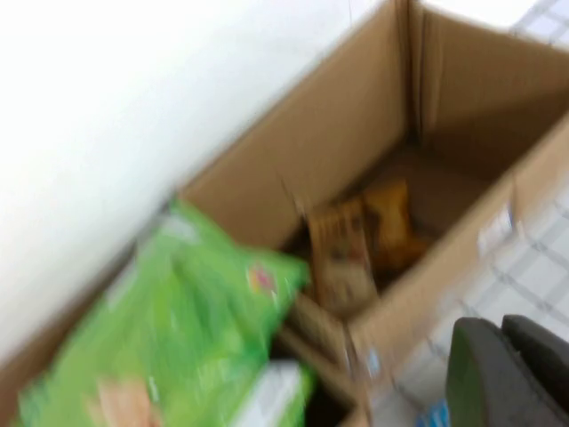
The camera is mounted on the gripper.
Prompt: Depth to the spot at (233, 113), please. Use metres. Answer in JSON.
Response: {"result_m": 0.407}

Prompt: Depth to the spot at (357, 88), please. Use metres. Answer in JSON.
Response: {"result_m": 0.478}

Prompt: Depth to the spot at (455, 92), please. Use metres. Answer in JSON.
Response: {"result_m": 0.491}

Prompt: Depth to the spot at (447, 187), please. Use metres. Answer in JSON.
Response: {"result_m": 0.555}

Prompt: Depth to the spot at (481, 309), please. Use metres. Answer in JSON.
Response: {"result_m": 0.480}

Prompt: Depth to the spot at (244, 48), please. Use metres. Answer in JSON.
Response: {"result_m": 0.392}

